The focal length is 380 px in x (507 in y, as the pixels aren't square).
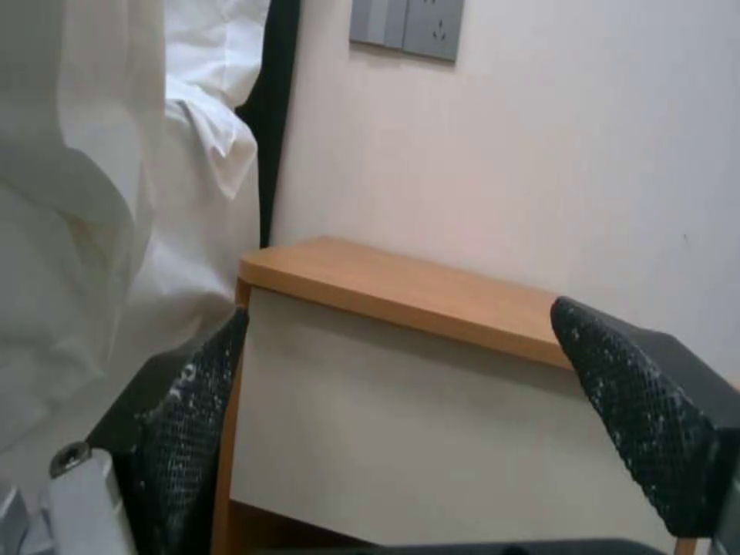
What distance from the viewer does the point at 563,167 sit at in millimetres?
583

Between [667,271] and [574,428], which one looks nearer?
[574,428]

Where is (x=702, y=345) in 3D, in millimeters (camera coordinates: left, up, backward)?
(-537, -75, -593)

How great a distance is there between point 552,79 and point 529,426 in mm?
444

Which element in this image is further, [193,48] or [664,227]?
[664,227]

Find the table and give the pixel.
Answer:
(401,288)

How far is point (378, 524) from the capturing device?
323 mm

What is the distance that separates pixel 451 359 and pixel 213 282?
242 millimetres

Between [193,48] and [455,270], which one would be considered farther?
[455,270]

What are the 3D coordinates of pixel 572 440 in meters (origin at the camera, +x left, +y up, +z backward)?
(-0.166, -0.096, -0.302)

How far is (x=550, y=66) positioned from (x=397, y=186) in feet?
0.884

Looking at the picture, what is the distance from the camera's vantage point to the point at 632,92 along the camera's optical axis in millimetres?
554

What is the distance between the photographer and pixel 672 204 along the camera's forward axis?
22.38 inches

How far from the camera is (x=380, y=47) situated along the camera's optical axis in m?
0.591

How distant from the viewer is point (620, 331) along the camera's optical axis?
0.311 feet

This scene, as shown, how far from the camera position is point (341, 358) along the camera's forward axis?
1.013ft

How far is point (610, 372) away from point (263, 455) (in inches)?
11.53

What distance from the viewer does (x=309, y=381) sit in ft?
1.029
